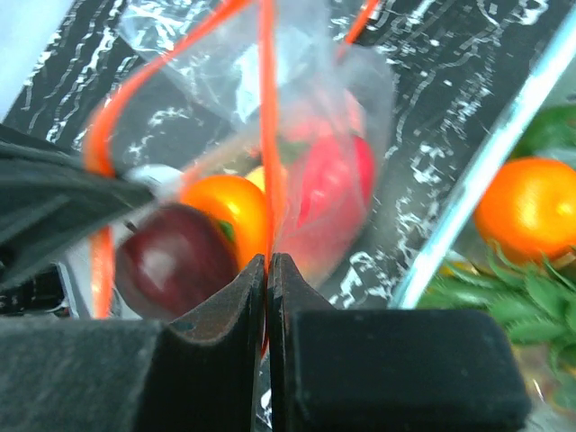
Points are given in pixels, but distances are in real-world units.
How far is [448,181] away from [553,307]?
189 millimetres

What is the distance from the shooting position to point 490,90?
0.357 metres

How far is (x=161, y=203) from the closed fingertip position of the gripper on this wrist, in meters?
0.074

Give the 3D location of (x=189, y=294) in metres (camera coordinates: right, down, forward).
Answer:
(-0.054, 0.041, 0.191)

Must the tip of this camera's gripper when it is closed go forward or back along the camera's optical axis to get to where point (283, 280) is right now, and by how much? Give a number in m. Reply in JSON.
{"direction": "back", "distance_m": 0.044}

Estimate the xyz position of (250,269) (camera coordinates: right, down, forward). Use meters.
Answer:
(-0.013, 0.017, 0.119)

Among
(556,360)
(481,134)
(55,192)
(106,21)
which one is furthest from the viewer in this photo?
(106,21)

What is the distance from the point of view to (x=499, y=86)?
35.5 centimetres

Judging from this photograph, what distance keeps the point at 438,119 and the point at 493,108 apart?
0.053 m

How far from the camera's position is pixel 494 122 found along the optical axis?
13.90 inches

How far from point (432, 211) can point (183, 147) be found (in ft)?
0.997

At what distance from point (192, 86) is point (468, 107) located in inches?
12.70

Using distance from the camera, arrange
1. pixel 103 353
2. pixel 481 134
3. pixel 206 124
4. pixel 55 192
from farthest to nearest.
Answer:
pixel 206 124 > pixel 481 134 > pixel 55 192 > pixel 103 353

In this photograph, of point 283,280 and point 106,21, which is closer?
point 283,280

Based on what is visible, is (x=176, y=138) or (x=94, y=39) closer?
(x=176, y=138)

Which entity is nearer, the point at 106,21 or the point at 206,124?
the point at 206,124

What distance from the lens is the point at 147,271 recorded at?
183 mm

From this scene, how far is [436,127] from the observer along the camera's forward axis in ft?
1.207

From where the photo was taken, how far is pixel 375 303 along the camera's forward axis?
366 millimetres

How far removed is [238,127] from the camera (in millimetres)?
422

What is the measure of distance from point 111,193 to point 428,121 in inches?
12.77

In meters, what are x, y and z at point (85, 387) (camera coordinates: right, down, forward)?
(-0.017, 0.014, 0.029)

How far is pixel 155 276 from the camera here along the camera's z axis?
0.184m

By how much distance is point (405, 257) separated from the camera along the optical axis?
0.362m

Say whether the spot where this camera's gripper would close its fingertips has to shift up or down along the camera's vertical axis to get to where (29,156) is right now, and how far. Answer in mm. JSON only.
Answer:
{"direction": "up", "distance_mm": 43}

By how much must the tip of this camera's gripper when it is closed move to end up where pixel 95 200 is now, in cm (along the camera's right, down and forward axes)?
(-7.8, -2.5, 0.8)

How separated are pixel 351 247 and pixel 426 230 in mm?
78
